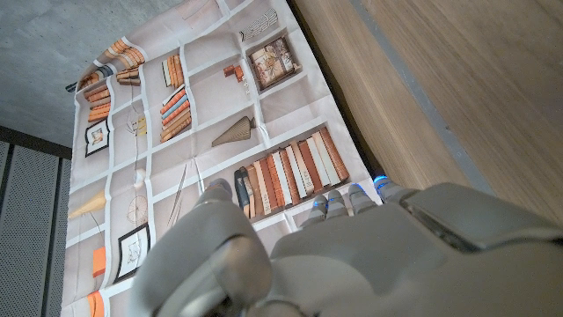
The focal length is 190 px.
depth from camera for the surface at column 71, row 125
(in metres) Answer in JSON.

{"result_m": 1.119}

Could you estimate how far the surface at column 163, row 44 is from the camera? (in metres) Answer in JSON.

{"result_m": 0.729}

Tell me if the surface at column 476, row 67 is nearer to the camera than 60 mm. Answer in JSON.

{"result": false}

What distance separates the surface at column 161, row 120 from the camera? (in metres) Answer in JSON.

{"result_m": 0.617}

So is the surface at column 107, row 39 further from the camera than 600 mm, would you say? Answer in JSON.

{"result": true}

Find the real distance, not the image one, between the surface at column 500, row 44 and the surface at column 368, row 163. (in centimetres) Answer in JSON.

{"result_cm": 30.9}

